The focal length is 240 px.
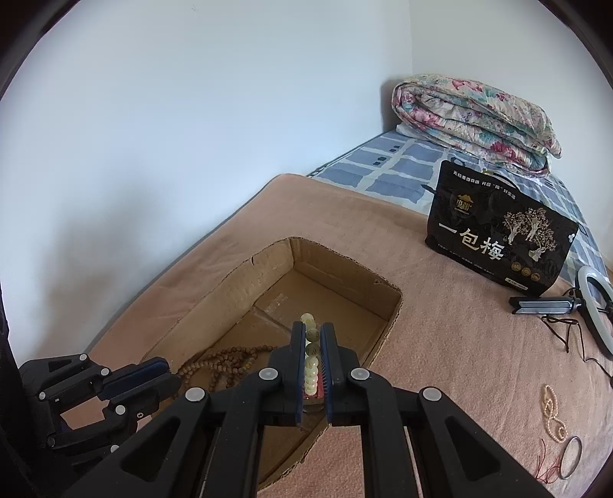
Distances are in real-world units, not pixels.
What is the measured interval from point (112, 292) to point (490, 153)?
3.945 feet

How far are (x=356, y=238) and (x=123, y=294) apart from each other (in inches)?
16.29

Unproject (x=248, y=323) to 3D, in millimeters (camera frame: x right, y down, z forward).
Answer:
(-75, 71, 281)

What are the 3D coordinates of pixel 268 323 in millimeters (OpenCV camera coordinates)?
(-48, 70, 279)

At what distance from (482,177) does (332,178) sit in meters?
0.380

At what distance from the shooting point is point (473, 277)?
30.2 centimetres

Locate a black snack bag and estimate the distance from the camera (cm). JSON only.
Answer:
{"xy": [498, 238], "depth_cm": 25.2}

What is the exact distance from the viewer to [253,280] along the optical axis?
11.37 inches

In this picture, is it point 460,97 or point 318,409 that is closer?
point 318,409

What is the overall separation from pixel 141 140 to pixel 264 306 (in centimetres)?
30.8

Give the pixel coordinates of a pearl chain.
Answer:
[552, 414]

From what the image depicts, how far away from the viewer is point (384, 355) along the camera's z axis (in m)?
0.243

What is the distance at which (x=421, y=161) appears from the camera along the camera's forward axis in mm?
627

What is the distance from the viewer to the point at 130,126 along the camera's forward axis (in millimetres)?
221

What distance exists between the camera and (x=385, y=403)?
0.062 m

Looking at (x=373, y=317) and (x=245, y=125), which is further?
(x=245, y=125)

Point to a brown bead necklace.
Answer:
[226, 360]

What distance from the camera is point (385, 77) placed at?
0.706 meters

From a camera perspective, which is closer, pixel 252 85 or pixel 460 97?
pixel 252 85

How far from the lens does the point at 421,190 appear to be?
1.609 feet

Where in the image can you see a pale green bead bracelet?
(311, 360)

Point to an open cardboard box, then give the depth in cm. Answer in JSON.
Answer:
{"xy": [238, 280], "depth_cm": 27.0}

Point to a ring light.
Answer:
(596, 310)
